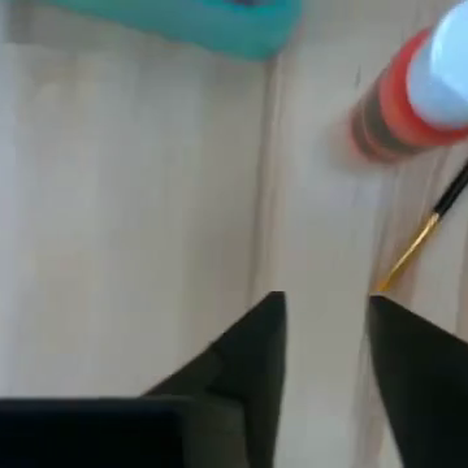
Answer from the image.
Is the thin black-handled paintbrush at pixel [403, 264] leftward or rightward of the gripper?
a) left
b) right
b)
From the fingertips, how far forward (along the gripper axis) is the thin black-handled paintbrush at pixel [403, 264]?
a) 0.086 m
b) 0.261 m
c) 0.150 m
a)
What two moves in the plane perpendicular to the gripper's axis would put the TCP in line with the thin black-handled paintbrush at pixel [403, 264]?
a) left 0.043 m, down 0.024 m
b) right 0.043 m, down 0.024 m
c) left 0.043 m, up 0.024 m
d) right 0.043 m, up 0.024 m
b)
